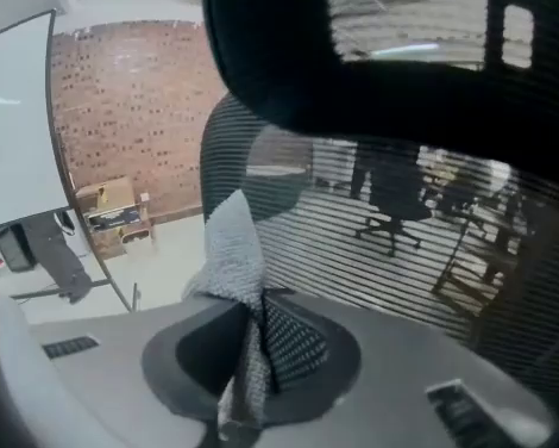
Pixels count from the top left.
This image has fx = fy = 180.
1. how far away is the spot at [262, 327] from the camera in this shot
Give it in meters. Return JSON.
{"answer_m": 0.10}
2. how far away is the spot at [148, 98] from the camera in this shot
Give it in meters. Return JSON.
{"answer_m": 1.30}
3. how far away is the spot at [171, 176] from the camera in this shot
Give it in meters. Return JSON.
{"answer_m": 1.84}
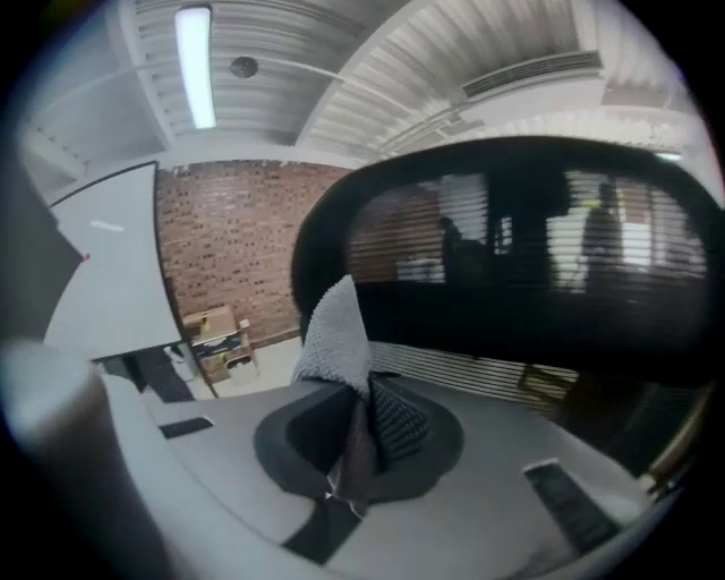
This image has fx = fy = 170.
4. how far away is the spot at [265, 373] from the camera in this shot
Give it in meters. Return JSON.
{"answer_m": 1.61}
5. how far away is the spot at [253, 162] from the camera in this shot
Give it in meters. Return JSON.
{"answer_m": 1.66}
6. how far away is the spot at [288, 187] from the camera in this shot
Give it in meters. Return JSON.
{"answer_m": 1.97}
